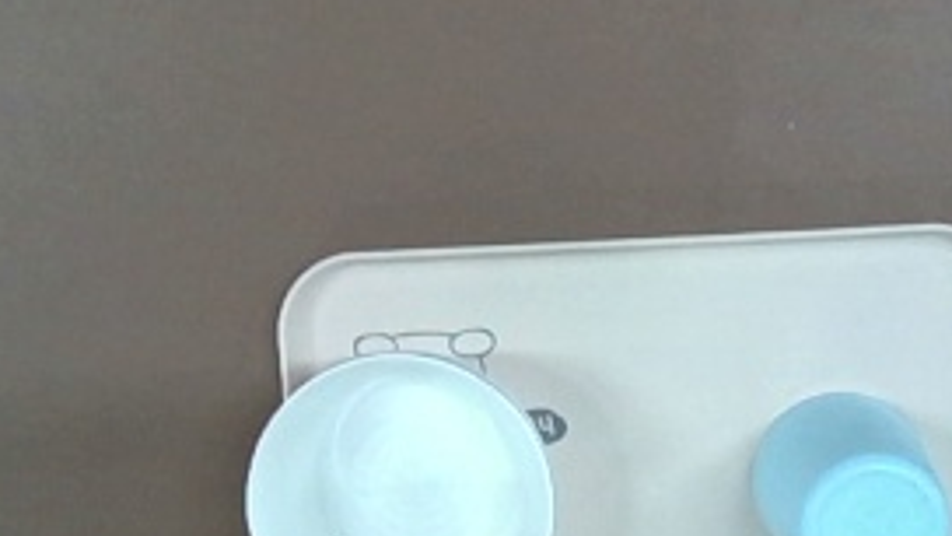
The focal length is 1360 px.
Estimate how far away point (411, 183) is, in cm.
56.3
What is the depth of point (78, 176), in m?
0.562
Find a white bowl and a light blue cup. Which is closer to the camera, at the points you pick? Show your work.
White bowl: pixel (404, 488), depth ~ 56.5 cm
Light blue cup: pixel (845, 488), depth ~ 47.8 cm
Compare the depths: 47.8 < 56.5
Closer to the camera: light blue cup
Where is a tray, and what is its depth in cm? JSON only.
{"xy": [652, 355], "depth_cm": 57.2}
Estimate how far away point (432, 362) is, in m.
0.531
